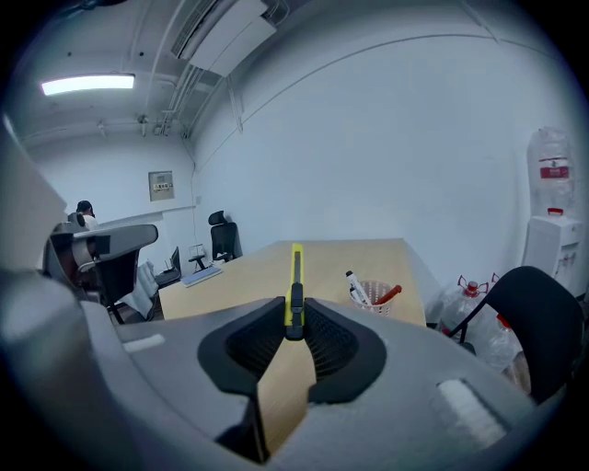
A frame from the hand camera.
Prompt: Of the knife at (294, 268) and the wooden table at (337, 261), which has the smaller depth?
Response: the knife

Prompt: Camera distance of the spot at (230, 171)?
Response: approximately 150.3 cm

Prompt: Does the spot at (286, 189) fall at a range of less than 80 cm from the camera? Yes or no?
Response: no

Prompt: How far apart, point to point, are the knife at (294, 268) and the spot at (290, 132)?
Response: approximately 118.0 cm

